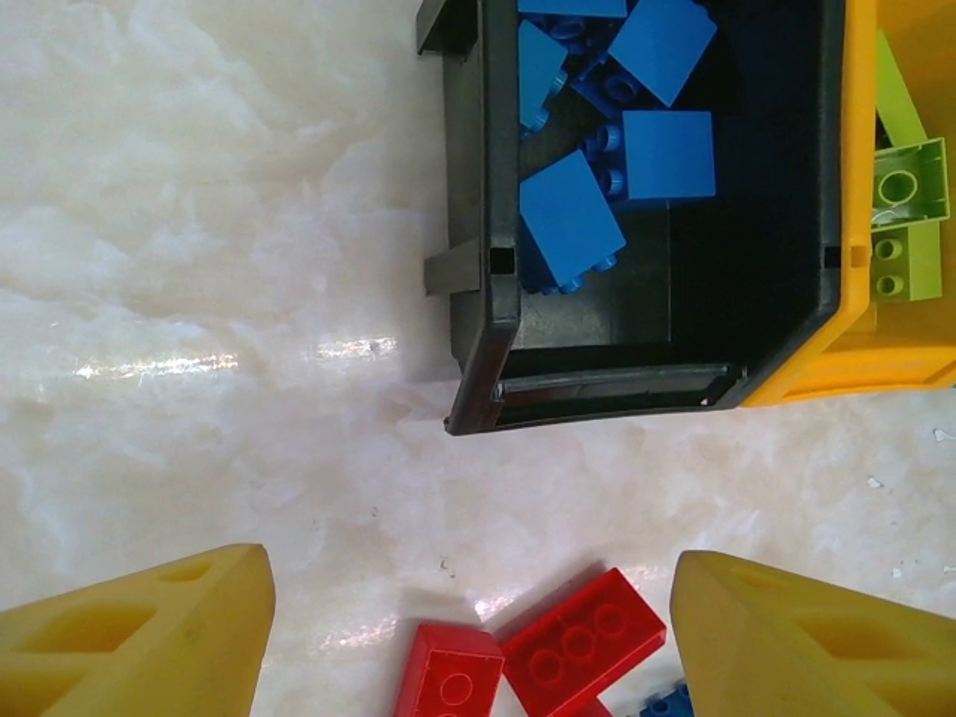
Measured from the gripper's fingertips, the closer of the blue plastic brick at pixel [572, 238] and the black plastic bin at pixel [722, 284] is the blue plastic brick.
Seen from the camera, the offset of the blue plastic brick at pixel [572, 238] from the blue lego at pixel [652, 157] is 30 millimeters left, 31 millimeters down and 7 millimeters back.
